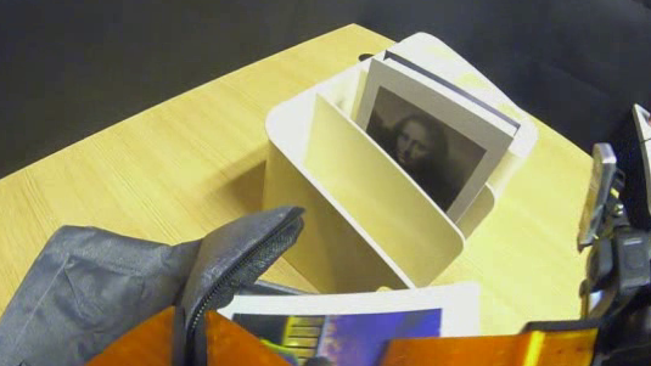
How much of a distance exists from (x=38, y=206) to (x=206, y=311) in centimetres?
47.3

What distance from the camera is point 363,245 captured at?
0.35 meters

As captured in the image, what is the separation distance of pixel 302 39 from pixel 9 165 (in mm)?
672

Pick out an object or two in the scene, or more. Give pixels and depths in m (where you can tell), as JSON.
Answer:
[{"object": "cream bookshelf", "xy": [344, 198]}, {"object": "grey schoolbag", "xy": [84, 296], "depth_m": 0.341}, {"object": "book", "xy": [432, 139], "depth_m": 0.391}]

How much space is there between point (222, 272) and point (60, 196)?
1.522 feet

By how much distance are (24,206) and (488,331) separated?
673 mm

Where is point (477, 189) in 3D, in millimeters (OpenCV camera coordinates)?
(161, 9, 384)

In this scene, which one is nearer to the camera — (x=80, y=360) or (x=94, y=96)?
(x=80, y=360)

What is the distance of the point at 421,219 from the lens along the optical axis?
409 mm

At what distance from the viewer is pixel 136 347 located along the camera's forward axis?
9.6 cm

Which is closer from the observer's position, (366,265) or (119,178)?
(366,265)

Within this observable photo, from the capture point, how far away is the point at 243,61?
0.72 m

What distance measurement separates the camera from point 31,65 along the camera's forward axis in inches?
13.83

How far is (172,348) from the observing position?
0.324ft

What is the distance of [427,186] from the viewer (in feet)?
1.40

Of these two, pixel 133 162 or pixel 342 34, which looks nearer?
pixel 133 162

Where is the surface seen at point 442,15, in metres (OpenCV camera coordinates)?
(0.381, -0.521, 1.010)

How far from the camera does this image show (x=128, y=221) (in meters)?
0.46
